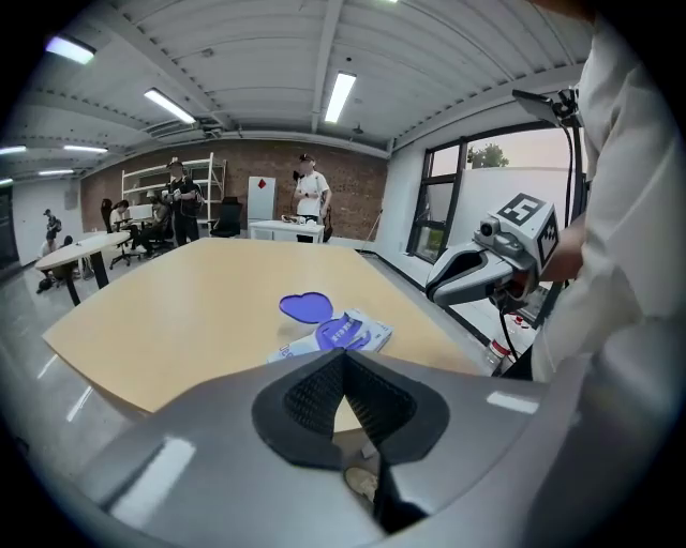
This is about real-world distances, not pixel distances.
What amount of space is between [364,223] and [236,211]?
3.192 m

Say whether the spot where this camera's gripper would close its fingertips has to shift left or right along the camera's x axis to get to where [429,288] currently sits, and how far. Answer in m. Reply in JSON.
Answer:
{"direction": "right", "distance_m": 0.108}

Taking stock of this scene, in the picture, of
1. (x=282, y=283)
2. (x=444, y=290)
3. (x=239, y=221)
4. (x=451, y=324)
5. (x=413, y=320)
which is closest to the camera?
(x=444, y=290)

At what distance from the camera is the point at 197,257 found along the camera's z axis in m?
0.585

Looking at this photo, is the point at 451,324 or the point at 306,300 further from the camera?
the point at 451,324

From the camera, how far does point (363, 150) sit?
333.9 centimetres

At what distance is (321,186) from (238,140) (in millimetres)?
3009

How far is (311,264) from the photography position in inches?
27.64

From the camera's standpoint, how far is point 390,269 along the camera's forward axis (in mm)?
3581

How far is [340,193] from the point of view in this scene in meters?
3.899

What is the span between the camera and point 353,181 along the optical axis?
3.840 meters

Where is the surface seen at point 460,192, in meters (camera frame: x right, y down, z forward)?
(1.907, -1.296, 2.127)

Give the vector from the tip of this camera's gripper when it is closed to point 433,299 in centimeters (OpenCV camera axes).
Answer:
(10.6, -1.9, 7.7)

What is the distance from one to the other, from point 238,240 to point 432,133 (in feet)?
11.318

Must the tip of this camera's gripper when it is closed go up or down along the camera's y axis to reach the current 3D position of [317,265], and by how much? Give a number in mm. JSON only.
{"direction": "up", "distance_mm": 78}

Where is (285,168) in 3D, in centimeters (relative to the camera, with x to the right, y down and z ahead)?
(-137.6, -249.3, 338.9)

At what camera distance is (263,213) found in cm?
307.1

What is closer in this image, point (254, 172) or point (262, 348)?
point (262, 348)

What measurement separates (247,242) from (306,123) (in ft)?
12.312

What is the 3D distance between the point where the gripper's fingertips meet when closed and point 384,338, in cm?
20.9

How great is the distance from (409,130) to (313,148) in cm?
224.2

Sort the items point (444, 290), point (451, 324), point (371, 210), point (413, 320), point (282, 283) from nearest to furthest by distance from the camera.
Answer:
point (444, 290)
point (413, 320)
point (282, 283)
point (451, 324)
point (371, 210)

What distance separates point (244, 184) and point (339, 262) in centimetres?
403.3

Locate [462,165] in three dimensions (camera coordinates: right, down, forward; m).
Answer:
(1.940, -1.731, 1.980)

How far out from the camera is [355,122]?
2.669 metres

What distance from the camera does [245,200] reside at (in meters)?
3.453

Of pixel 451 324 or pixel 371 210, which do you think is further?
pixel 371 210
